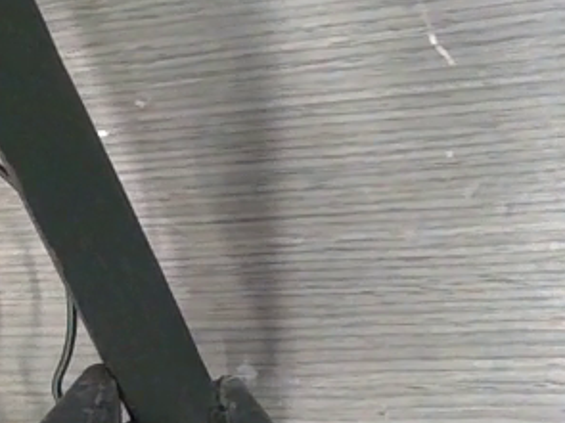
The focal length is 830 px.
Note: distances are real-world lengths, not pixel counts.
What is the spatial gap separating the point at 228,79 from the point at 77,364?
81mm

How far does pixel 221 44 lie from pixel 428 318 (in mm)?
78

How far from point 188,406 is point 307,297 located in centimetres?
6.0

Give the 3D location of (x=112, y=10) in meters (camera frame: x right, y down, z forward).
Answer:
(-0.039, -0.046, 0.191)

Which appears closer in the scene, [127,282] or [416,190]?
[127,282]

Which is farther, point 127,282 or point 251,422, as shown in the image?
point 127,282

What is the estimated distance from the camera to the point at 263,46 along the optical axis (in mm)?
189

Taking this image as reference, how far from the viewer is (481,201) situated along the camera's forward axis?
0.189 metres

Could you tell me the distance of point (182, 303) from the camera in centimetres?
20.0

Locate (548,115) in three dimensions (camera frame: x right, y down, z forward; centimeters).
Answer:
(5.5, -2.0, 18.5)

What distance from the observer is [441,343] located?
195 millimetres

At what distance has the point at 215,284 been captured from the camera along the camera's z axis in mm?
199

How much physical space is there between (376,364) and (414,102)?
61 mm

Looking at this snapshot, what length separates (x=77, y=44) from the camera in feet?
0.633

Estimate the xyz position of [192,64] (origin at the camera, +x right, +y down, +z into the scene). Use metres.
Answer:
(-0.021, -0.033, 0.191)

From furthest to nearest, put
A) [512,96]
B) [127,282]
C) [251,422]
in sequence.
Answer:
[512,96]
[127,282]
[251,422]

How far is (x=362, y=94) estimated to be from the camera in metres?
0.188

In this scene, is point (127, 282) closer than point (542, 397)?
Yes

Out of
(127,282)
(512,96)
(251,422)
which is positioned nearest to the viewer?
(251,422)

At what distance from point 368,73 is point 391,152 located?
0.058ft

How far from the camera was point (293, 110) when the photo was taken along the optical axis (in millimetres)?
190

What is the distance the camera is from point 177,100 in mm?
192

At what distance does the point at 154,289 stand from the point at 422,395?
0.271 feet
